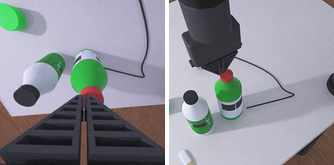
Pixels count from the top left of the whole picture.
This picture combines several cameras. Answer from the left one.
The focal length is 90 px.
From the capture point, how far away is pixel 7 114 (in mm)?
1295

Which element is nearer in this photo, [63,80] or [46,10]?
[46,10]

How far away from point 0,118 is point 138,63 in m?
1.82

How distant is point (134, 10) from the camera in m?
0.22

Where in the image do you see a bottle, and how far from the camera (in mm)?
(89, 75), 134 mm

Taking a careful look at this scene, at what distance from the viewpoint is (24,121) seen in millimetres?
1369

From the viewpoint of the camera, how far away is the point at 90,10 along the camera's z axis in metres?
0.22

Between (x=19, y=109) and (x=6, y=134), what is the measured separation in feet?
5.52

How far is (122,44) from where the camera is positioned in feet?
0.83

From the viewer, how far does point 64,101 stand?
351 millimetres

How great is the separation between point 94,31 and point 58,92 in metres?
0.22

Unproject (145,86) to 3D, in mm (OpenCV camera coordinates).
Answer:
(216, 14, 318)

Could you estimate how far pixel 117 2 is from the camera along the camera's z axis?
0.21 meters

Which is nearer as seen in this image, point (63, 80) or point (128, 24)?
point (128, 24)

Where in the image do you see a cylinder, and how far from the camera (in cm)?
(11, 18), 19.9 cm

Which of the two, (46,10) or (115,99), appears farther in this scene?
(115,99)

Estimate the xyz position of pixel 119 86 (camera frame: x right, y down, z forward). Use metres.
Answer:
(0.128, 0.015, 0.319)

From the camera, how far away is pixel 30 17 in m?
0.23

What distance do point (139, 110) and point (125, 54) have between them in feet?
4.19
